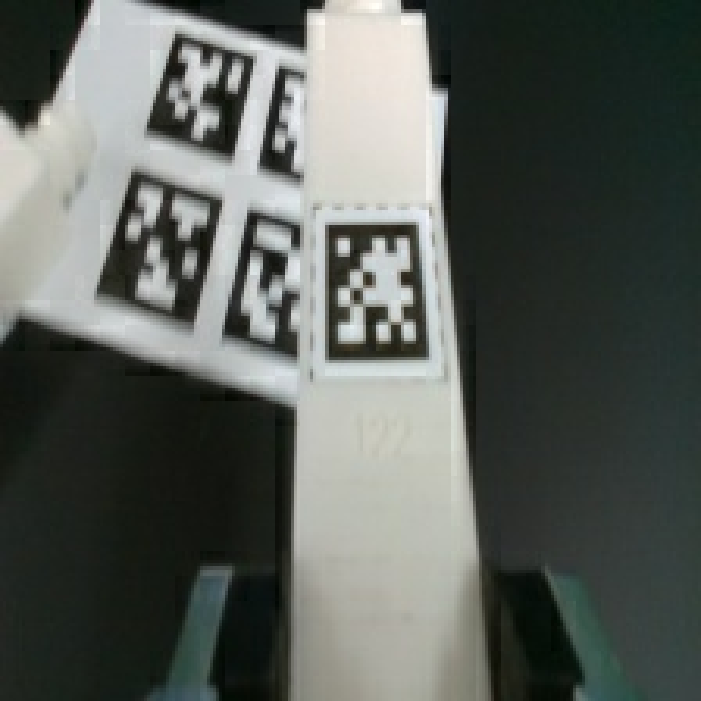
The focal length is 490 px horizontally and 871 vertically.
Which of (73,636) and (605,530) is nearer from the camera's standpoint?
(73,636)

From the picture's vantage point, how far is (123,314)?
9.19 inches

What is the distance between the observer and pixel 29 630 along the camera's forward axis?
7.57 inches

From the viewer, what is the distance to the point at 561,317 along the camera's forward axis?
0.250m

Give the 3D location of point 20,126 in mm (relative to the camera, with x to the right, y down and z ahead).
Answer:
(-178, -65, 262)

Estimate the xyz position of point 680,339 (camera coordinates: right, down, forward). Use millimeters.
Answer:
(165, -2, 251)

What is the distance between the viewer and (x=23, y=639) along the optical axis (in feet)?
0.627

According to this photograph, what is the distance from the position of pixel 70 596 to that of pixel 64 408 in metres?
0.048

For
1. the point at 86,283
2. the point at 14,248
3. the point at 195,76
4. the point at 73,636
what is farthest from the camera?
the point at 195,76

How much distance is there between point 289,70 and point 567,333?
17.3cm

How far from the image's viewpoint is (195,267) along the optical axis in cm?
24.4

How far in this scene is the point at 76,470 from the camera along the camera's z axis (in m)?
0.211

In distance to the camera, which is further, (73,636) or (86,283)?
(86,283)

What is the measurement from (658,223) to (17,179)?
0.316 metres

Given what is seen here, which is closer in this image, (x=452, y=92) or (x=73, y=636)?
(x=73, y=636)

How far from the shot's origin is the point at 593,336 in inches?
9.76

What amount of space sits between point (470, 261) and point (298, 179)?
94mm

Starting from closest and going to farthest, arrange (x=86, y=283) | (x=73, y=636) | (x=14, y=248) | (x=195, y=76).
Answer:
(x=73, y=636) → (x=14, y=248) → (x=86, y=283) → (x=195, y=76)

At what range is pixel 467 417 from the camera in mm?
231

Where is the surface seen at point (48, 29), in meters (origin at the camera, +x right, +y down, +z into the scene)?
(-0.176, -0.102, 0.284)

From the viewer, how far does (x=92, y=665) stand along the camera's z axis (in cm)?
19.0

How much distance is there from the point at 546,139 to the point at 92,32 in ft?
0.861

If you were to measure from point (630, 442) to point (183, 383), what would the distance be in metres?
0.208
